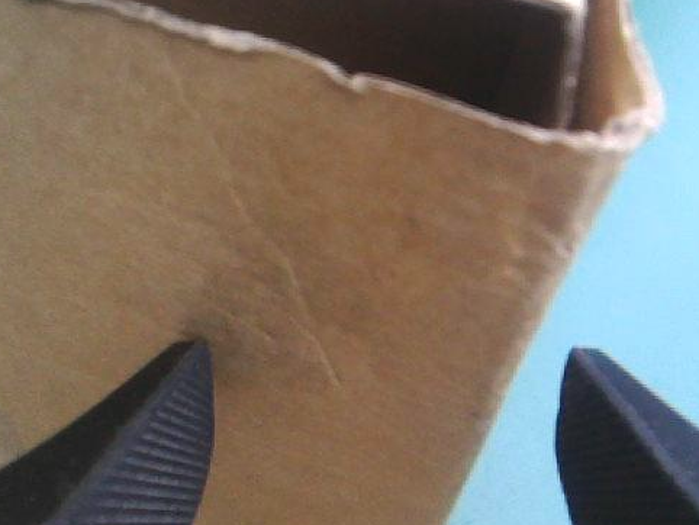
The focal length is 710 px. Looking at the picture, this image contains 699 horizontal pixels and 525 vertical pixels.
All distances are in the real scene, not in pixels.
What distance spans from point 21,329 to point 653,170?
265mm

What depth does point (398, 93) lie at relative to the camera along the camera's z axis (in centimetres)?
7.7

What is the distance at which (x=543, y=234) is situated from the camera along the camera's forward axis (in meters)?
0.086

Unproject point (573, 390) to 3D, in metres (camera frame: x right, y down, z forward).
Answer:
(0.035, 0.020, 0.113)

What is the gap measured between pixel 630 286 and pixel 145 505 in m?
0.231

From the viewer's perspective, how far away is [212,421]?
12.4 centimetres

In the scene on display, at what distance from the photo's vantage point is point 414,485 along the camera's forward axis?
0.461ft

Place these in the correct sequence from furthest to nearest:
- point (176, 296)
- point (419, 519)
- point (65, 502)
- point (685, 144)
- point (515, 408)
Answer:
1. point (685, 144)
2. point (515, 408)
3. point (419, 519)
4. point (176, 296)
5. point (65, 502)

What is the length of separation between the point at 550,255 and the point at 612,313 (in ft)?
0.664

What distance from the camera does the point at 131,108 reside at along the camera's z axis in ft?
0.299

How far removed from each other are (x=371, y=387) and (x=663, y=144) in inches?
10.05

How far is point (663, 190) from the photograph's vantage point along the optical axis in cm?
30.6

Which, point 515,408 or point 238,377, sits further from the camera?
point 515,408

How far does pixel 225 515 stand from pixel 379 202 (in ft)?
0.378

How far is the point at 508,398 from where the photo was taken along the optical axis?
0.257 metres

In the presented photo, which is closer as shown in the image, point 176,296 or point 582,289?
point 176,296

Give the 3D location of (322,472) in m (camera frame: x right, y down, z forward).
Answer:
(-0.005, 0.042, 0.147)

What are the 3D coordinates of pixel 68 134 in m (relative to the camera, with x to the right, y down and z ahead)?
(-0.038, -0.018, 0.098)

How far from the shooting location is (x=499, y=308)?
0.098m

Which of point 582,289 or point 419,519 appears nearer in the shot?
point 419,519

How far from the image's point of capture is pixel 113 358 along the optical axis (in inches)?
5.55

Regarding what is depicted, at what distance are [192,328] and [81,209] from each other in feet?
0.090

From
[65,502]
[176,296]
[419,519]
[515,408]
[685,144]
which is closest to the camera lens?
[65,502]
